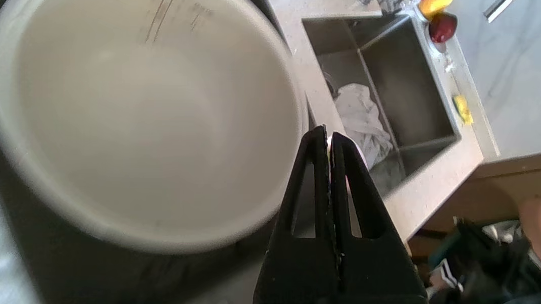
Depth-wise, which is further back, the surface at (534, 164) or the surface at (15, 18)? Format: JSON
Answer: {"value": "surface at (534, 164)"}
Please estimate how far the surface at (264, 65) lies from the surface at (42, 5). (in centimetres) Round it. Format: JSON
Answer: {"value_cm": 18}
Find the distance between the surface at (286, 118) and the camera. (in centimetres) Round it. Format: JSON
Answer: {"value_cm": 32}
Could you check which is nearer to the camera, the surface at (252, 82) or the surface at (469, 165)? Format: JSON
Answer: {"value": "surface at (252, 82)"}
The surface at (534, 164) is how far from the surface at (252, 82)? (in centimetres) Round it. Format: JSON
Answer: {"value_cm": 110}
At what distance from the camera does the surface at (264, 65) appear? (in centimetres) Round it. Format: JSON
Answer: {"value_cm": 33}
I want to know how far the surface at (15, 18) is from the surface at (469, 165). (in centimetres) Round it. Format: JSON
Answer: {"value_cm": 85}
